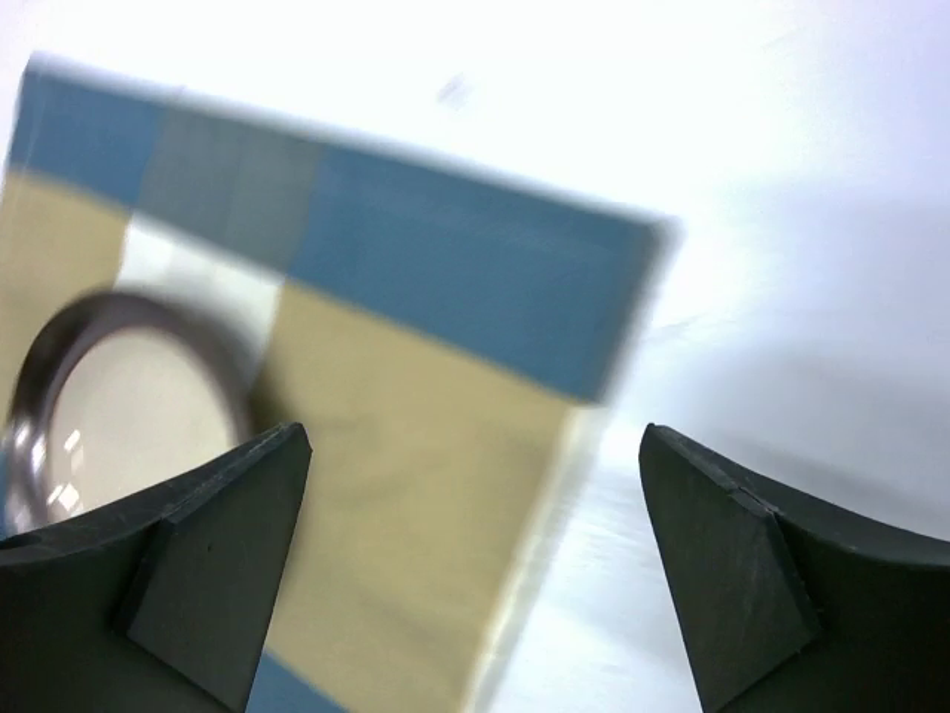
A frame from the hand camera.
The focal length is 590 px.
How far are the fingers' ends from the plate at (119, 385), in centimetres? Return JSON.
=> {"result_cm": 30.7}
